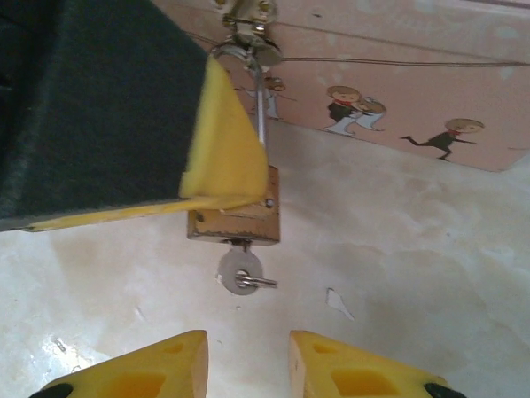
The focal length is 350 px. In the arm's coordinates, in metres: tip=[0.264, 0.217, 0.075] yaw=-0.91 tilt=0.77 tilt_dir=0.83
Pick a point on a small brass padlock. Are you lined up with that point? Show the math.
Small brass padlock: pixel (233, 217)
Spot straight below the gripper: (270, 339)
Gap right in the picture ≈ -0.004 m
Gap up in the picture ≈ 0.037 m
Picture right, in the arm's axes = (cos(yaw), sin(yaw)) = (cos(-0.91), sin(-0.91)) = (0.614, -0.790)
Picture up, in the arm's axes = (-sin(yaw), cos(yaw)) = (0.790, 0.614)
Move = gap right × picture right + gap up × picture up = -0.004 × (0.614, -0.790) + 0.037 × (0.790, 0.614) = (0.027, 0.026) m
Goal = tip + move = (0.264, 0.217) + (0.027, 0.026) = (0.291, 0.243) m
Length of the move = √(0.027² + 0.026²) = 0.037 m
Lined up (within 0.02 m)? 0.037 ≥ 0.02, so no
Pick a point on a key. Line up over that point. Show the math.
Key: pixel (240, 272)
Spot straight below the gripper: (270, 339)
Gap right in the picture ≈ -0.003 m
Gap up in the picture ≈ 0.022 m
Picture right, in the arm's axes = (cos(yaw), sin(yaw)) = (cos(-0.91), sin(-0.91)) = (0.614, -0.790)
Picture up, in the arm's axes = (-sin(yaw), cos(yaw)) = (0.790, 0.614)
Move = gap right × picture right + gap up × picture up = -0.003 × (0.614, -0.790) + 0.022 × (0.790, 0.614) = (0.016, 0.016) m
Goal = tip + move = (0.264, 0.217) + (0.016, 0.016) = (0.280, 0.233) m
Length of the move = √(0.016² + 0.016²) = 0.023 m
Lined up already (within 0.02 m)? 0.023 ≥ 0.02, so no
